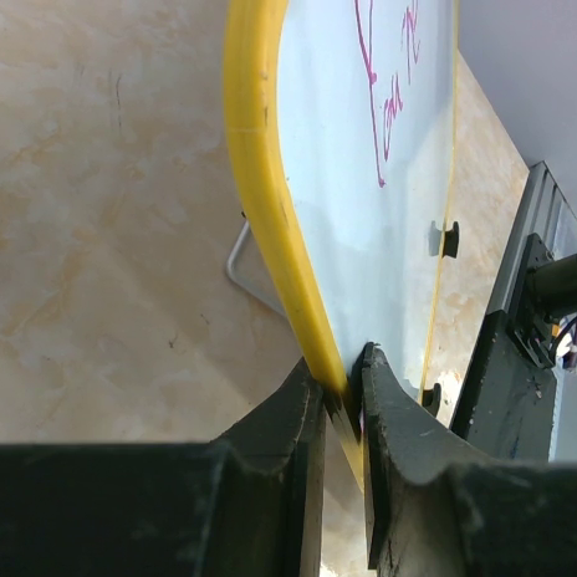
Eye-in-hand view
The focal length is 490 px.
I need the approach-axis distance from the fingertips to the whiteboard at column 364, row 65.

3.7 cm

Is the pointing axis of your fingers within 3.8 cm of the whiteboard at column 364, row 65? Yes or no?

no

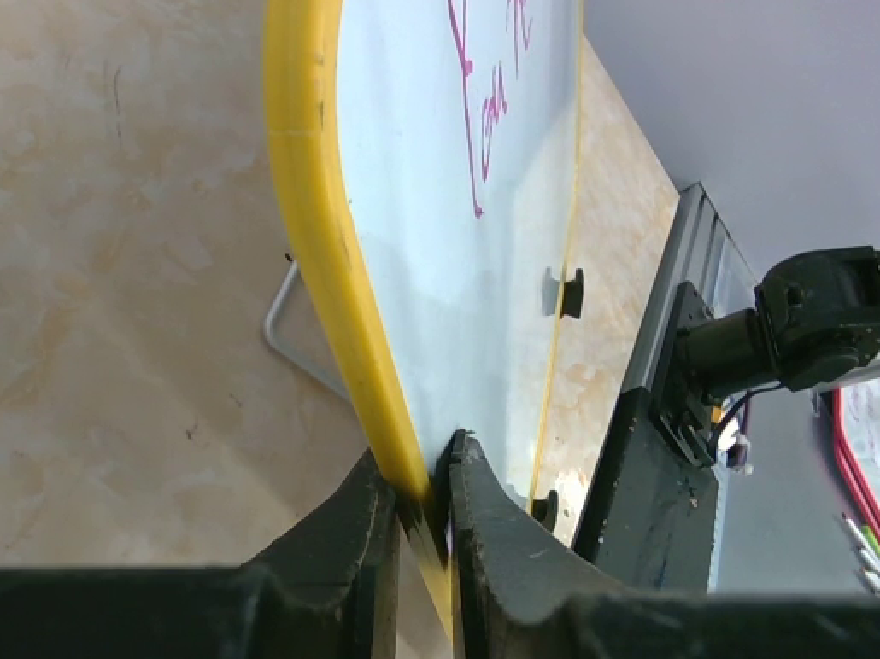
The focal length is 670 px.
I need the approach-axis distance from the fingertips to the whiteboard at column 457, row 48.

3.9 cm

Is the pointing axis of your fingers within 5 cm of the whiteboard at column 457, row 48? Yes or no?

no

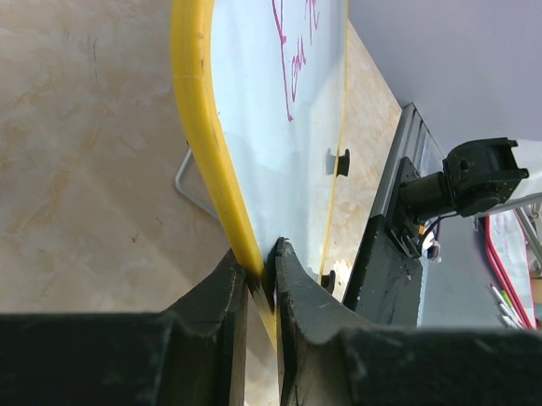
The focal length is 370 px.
I need the approach-axis distance from the fingertips to the whiteboard at column 277, row 40.

3.4 cm

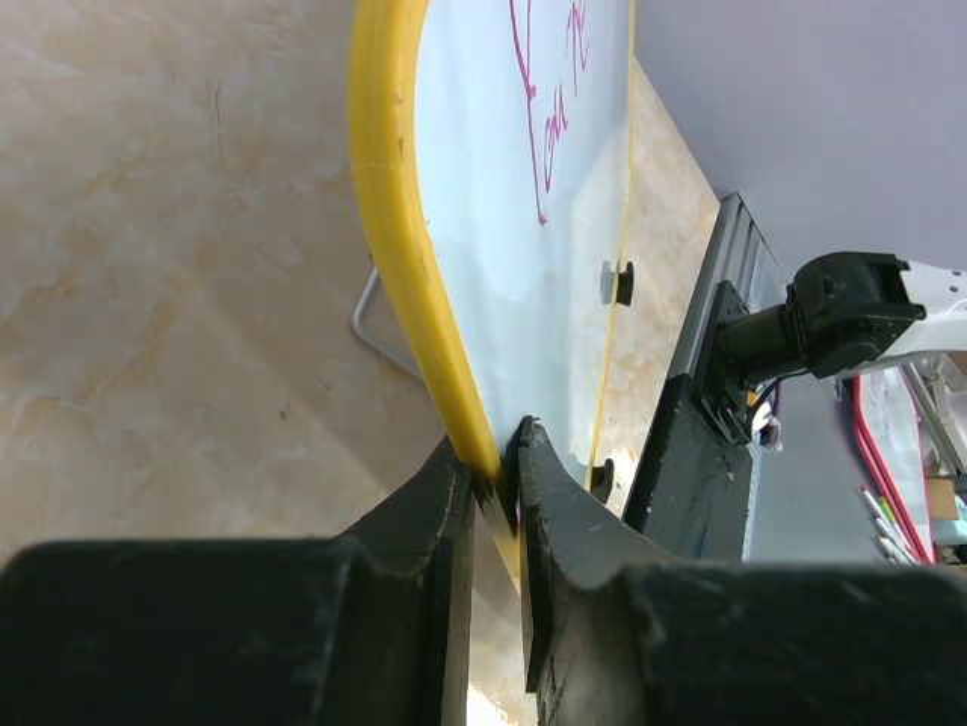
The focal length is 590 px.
I need the approach-axis distance from the fingertips to the whiteboard at column 522, row 142.

3.1 cm

